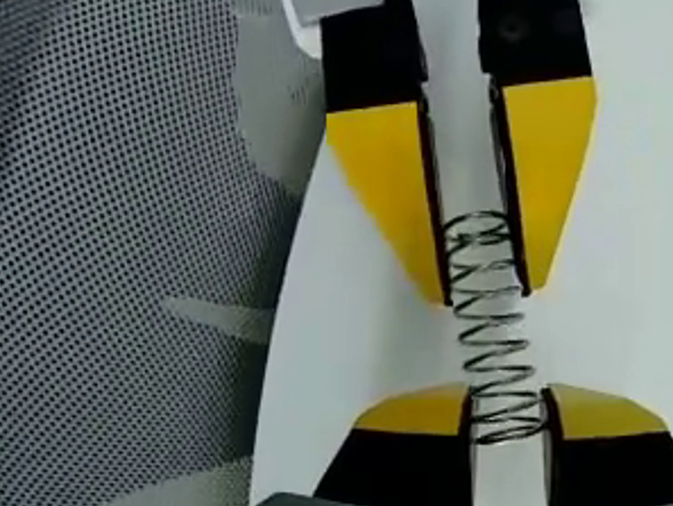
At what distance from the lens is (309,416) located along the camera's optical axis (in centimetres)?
22.6

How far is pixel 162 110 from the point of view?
0.217 m

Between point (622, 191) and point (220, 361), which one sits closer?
point (622, 191)

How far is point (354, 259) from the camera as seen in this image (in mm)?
242

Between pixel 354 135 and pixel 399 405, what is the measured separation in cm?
6.1

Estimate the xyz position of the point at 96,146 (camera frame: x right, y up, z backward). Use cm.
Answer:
(-11.2, 4.2, -19.6)

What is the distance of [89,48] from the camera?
0.183m

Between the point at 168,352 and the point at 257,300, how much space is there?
0.208 ft

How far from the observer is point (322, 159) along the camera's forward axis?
26.4cm

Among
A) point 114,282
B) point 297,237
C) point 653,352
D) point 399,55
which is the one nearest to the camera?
point 399,55

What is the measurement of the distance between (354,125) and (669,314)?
17.8 cm

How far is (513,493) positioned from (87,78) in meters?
0.258

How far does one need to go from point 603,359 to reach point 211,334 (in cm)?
19.7

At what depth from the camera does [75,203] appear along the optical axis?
0.193m

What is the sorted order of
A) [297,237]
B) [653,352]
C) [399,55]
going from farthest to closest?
1. [297,237]
2. [653,352]
3. [399,55]

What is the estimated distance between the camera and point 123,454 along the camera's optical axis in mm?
207

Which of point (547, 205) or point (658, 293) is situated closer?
point (547, 205)

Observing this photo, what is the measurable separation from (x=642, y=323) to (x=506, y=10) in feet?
0.544

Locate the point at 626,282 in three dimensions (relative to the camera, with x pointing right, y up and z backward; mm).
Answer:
(133, -16, -195)

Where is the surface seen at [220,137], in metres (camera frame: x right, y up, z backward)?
(-0.063, 0.057, -0.244)

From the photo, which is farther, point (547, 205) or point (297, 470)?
point (297, 470)

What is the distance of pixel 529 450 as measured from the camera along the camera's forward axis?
0.189 meters

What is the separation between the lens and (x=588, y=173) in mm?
215
